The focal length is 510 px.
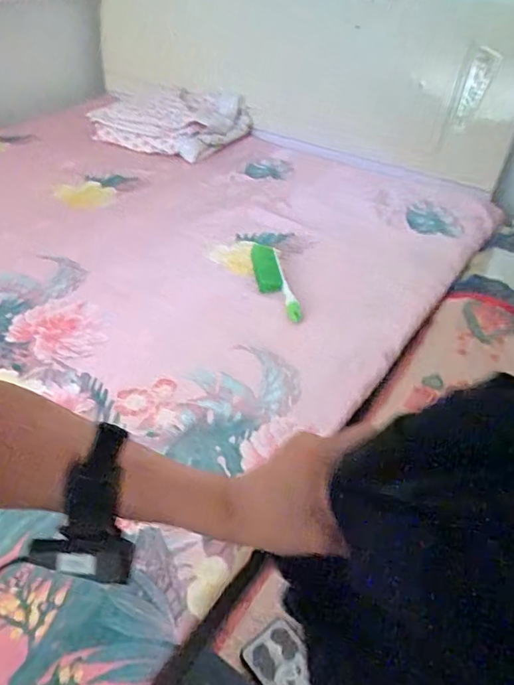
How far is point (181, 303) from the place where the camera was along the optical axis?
1385 mm

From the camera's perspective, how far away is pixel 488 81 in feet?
5.53

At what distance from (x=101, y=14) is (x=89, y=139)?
65.2cm

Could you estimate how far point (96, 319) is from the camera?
3.754 feet

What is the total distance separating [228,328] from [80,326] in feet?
1.09

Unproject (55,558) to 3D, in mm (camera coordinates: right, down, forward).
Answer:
(-140, 150, 356)

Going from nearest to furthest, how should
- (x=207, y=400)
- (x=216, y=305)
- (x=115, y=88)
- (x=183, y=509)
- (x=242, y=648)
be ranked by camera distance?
(x=183, y=509)
(x=242, y=648)
(x=207, y=400)
(x=216, y=305)
(x=115, y=88)

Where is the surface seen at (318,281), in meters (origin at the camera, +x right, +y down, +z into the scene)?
(0.162, -0.160, 1.348)

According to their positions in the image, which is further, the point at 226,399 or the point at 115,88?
the point at 115,88

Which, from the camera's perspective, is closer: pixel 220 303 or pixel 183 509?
pixel 183 509

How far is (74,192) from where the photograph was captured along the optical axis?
1741 millimetres

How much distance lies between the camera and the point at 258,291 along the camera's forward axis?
4.225ft

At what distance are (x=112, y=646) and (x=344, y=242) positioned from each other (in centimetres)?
118.9

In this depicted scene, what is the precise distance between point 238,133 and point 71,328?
131.8 cm

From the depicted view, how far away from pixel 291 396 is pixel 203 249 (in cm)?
63.9

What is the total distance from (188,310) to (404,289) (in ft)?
1.87

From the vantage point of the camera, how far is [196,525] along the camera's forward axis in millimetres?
372

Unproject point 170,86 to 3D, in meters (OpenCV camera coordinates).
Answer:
(-0.340, -1.003, 2.002)

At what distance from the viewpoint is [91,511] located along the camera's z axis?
1.203 ft

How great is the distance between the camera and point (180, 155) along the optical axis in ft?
5.95

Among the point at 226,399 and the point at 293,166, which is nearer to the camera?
the point at 226,399

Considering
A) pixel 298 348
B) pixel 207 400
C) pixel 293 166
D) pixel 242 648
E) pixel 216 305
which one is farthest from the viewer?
pixel 293 166

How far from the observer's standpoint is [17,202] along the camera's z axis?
1810 millimetres
